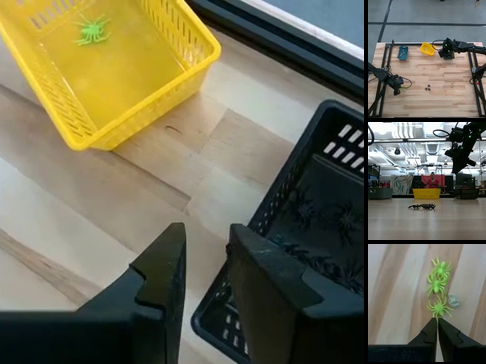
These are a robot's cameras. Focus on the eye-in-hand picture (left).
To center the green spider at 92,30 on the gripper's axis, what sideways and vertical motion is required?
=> 86 millimetres left, 78 millimetres up
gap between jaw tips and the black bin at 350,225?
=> ~163 millimetres
